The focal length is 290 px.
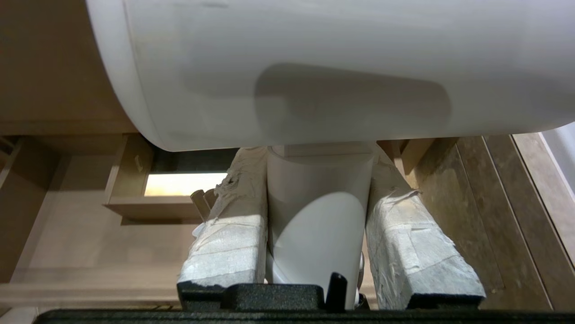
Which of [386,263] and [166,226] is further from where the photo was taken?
[166,226]

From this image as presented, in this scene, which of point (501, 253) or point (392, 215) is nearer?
point (392, 215)

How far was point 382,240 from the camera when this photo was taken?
9.4 cm

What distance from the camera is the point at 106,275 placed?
1.895ft

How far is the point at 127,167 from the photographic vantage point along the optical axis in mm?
582

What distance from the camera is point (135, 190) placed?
1.969ft

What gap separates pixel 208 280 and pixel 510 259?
447mm

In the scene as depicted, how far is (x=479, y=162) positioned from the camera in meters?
0.438

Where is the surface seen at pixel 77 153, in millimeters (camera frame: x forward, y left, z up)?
(683, 508, 19)

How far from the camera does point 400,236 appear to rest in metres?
0.087

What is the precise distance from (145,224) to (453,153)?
62.6cm

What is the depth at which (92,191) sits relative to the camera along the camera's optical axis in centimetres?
65.0

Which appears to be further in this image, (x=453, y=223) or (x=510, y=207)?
(x=453, y=223)

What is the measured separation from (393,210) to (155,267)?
60.8 cm

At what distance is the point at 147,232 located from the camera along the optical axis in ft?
2.010

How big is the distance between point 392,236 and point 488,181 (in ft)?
1.370

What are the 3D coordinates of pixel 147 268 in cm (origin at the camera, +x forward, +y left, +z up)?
(58.2, 29.1, -21.7)
